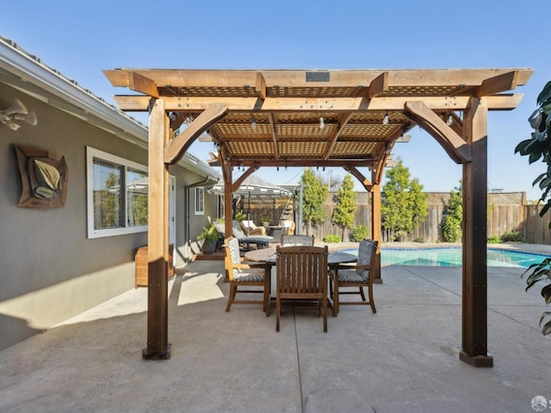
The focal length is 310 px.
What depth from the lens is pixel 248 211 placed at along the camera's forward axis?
13.4 m

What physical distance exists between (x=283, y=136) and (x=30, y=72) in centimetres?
340

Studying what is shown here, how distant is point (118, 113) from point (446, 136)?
3806mm

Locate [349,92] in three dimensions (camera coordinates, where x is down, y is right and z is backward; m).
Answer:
(-1.10, 0.72, -2.96)

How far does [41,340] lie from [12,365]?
21.5 inches

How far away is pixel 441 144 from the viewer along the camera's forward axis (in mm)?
2926

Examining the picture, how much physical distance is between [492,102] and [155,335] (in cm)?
382

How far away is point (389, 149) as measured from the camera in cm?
553

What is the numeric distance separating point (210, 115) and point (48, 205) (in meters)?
2.15

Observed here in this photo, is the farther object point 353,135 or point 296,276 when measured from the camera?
point 353,135

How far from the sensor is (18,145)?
3.16 m

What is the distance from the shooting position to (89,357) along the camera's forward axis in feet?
9.54

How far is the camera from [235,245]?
15.1 ft

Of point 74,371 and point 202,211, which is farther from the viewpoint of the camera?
point 202,211

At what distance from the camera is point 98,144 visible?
4.51 m

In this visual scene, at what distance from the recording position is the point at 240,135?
5.24 meters

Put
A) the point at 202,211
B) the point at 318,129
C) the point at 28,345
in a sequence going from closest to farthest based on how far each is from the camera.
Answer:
1. the point at 28,345
2. the point at 318,129
3. the point at 202,211

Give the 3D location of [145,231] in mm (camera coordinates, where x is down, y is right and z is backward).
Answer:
(474, -2483, -6035)

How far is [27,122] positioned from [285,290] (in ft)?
10.6

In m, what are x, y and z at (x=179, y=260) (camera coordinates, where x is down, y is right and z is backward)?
(1.33, -2.34, -7.70)

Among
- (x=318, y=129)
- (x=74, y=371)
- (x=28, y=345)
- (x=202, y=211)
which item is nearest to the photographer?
(x=74, y=371)

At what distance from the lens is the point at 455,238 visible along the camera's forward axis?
43.5 feet

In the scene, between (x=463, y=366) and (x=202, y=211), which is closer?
(x=463, y=366)
